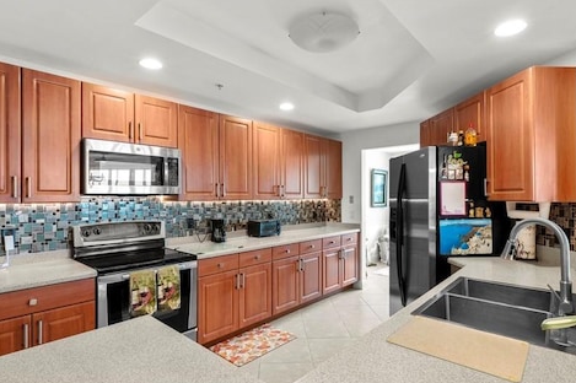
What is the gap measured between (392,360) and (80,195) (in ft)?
8.02

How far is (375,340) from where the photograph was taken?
109 centimetres

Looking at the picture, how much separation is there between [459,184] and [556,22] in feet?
3.57

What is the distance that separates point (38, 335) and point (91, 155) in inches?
48.9

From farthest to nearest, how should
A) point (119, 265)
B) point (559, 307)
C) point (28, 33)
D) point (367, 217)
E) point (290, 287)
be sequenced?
point (367, 217), point (290, 287), point (119, 265), point (28, 33), point (559, 307)

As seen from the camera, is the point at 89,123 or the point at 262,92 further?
the point at 262,92

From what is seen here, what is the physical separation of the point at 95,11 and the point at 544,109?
2.65m

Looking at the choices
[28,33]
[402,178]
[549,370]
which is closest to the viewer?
[549,370]

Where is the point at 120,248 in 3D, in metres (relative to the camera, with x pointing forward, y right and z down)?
(2.73, -1.37, 0.47)

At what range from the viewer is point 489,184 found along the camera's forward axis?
2.44 meters

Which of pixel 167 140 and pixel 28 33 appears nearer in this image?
pixel 28 33

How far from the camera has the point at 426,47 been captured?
7.02 ft

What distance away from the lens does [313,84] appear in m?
3.09

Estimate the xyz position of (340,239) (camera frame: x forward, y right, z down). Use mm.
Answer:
(4337, 694, 642)

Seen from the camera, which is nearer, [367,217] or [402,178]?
[402,178]

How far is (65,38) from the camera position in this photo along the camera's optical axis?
203 cm

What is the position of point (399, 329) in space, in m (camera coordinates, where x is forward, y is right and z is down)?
(1.18, 0.40, 0.50)

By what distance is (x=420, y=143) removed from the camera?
3.90 m

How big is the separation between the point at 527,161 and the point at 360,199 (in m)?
2.69

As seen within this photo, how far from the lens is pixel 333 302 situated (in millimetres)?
4096

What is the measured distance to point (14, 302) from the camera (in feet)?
6.06

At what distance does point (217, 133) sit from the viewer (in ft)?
11.0

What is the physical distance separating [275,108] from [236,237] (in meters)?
1.49
